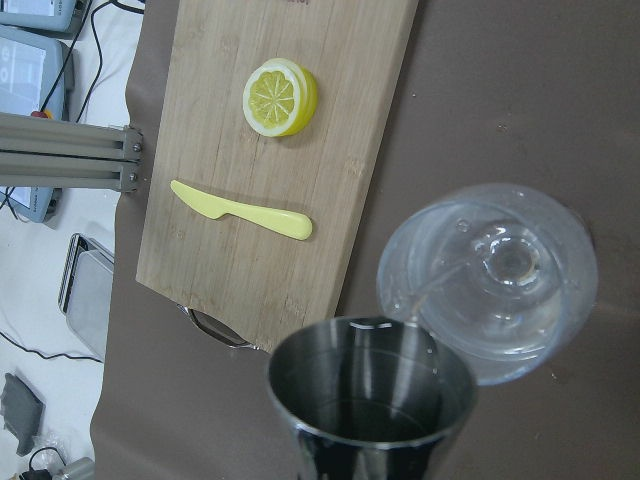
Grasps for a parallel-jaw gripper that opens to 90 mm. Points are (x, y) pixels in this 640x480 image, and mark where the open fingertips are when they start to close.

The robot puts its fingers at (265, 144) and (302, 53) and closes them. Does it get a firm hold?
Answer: Yes

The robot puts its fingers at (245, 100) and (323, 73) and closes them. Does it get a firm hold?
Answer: Yes

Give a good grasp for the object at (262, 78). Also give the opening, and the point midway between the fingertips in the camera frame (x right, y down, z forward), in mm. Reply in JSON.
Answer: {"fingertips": [[270, 149], [297, 49]], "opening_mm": 84, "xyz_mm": [-31, -120, 392]}

